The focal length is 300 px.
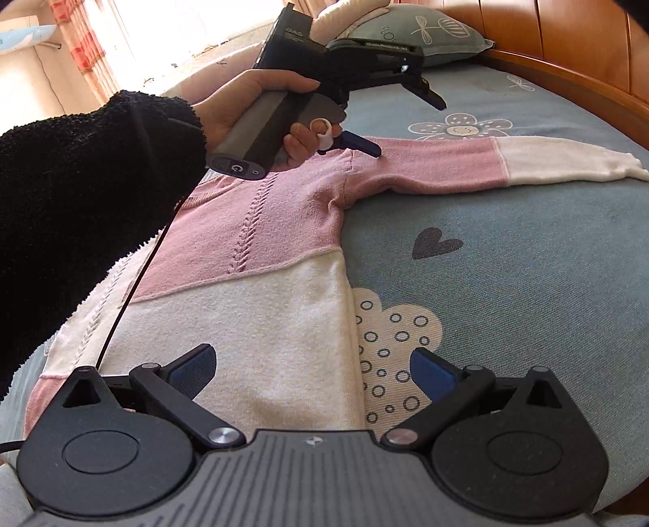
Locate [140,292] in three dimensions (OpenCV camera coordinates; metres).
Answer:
(-0.205, 0.016, 0.316)

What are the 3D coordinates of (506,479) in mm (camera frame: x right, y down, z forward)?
(35, 36, 37)

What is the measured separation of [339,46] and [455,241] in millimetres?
187

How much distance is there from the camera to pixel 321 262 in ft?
0.795

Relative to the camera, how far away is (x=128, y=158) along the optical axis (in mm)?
142

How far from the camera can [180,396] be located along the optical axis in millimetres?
71

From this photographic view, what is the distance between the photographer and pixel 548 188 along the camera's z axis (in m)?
0.218

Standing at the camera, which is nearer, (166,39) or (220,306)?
(220,306)

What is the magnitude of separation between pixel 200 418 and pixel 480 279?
197mm

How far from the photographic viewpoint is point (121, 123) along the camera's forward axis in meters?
0.135

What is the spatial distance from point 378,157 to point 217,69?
76.6 centimetres

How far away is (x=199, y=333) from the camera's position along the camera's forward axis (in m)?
0.242

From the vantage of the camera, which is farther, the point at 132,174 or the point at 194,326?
the point at 194,326

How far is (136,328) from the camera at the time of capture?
0.274 m

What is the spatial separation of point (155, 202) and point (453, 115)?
45.7 cm

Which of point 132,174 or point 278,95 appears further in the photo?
point 278,95

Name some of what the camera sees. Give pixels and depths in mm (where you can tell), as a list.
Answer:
- black fuzzy sleeve [81, 194]
- blue flowered bedsheet [506, 264]: 190 mm
- grey pillow [429, 36]: 562 mm

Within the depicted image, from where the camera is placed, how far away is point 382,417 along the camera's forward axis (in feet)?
0.520
